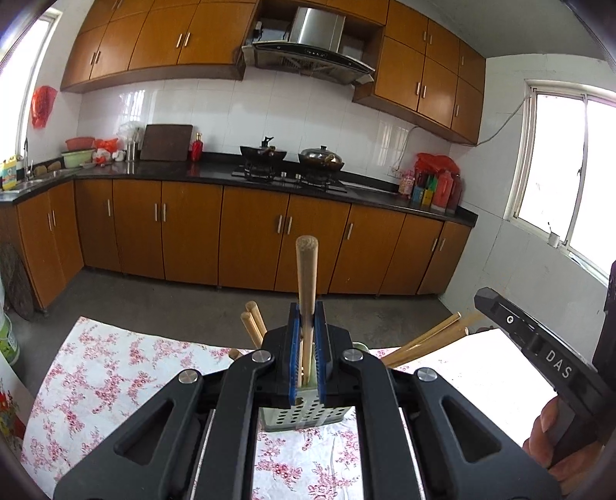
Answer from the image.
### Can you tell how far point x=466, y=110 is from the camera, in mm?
Its depth is about 1386 millimetres.

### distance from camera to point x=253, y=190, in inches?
Looks like 49 inches.

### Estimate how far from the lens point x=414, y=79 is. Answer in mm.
Roughly 1240 millimetres.

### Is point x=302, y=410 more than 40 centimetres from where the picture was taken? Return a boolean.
False

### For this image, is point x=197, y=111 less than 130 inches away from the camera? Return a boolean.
True

